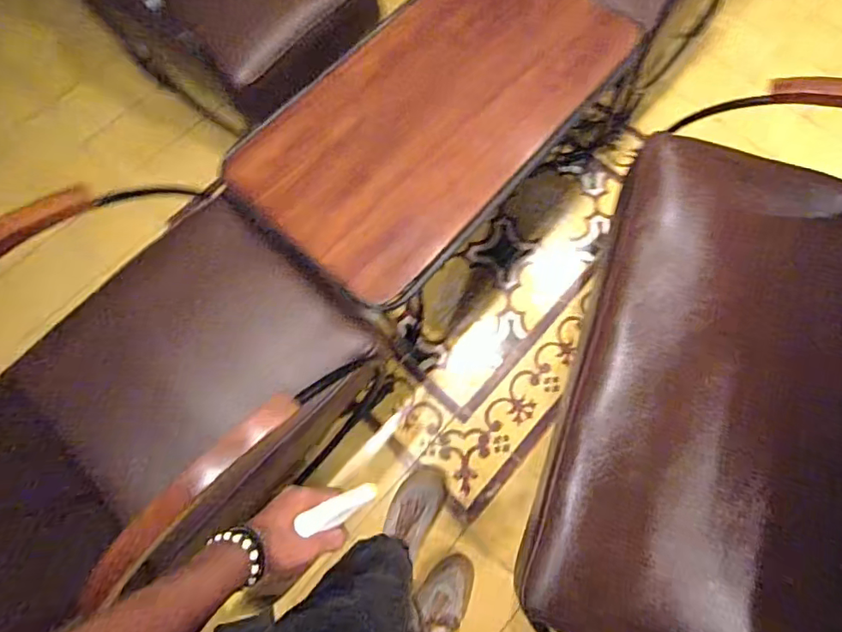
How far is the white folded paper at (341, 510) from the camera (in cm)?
58.7
